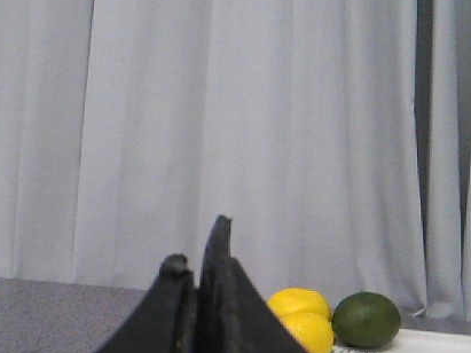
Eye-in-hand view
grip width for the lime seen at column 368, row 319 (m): 0.08
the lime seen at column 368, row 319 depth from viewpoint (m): 0.67
